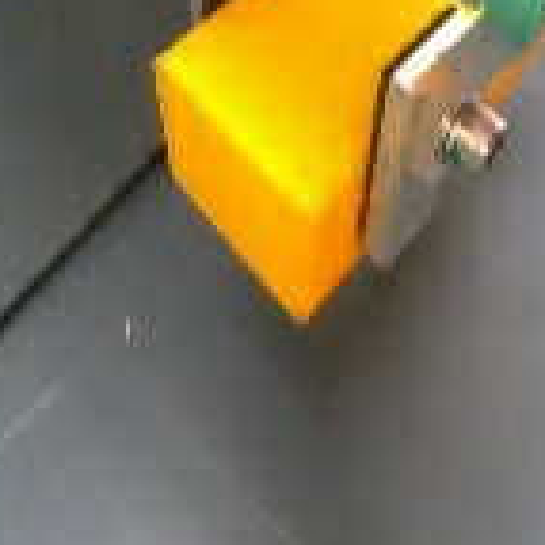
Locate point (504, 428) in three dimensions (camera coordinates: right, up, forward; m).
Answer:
(0.078, -0.039, 0.201)

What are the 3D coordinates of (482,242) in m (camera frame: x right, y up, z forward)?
(0.082, 0.009, 0.235)

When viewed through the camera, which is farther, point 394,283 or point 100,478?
point 394,283

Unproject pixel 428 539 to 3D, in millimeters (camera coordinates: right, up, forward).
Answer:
(48, -62, 185)

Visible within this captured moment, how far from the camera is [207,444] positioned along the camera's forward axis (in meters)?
0.20

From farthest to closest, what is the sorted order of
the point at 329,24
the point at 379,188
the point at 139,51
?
the point at 139,51 → the point at 329,24 → the point at 379,188

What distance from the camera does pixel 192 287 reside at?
22.5 centimetres

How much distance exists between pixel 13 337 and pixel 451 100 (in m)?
0.17

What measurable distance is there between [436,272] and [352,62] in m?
0.11

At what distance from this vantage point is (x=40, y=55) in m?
0.22

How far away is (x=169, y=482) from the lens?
19.2cm

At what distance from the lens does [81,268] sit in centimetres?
22.9

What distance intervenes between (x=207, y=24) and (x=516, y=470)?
14.3 centimetres

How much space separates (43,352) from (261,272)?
0.11m

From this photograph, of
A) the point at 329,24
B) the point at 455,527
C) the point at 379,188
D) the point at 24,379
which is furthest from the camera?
the point at 24,379

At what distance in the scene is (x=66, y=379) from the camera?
208 mm

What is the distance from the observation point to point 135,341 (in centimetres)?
21.5

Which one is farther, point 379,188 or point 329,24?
point 329,24

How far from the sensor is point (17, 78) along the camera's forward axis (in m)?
0.21

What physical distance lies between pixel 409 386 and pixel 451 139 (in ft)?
0.37

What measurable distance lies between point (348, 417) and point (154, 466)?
0.07 meters

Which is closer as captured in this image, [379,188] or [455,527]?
[379,188]

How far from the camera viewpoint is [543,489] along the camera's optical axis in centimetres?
19.2
